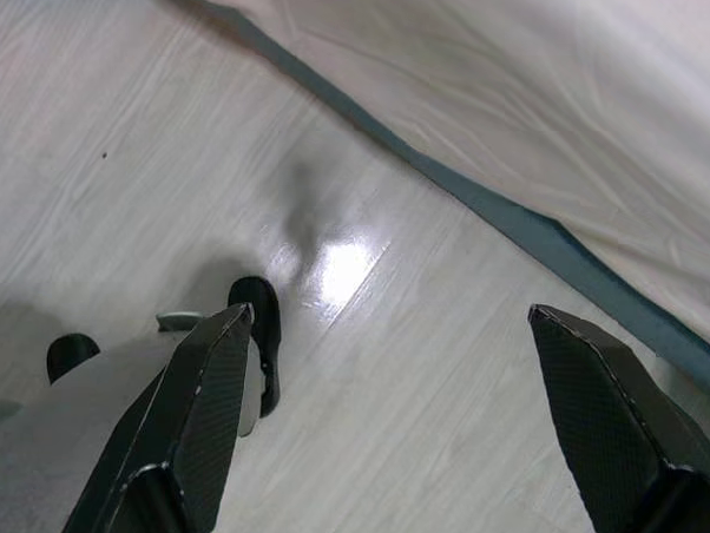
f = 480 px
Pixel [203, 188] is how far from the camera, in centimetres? Somewhere near 63 centimetres.
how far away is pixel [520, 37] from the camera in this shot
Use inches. Close to 9 inches.
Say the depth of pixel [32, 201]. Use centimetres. The camera is 61 centimetres from pixel [32, 201].
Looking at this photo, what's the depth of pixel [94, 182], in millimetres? Roughly 618 millimetres from the viewpoint.
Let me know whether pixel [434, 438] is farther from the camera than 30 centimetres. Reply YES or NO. YES.
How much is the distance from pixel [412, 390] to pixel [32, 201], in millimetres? They're about 571 millimetres apart.
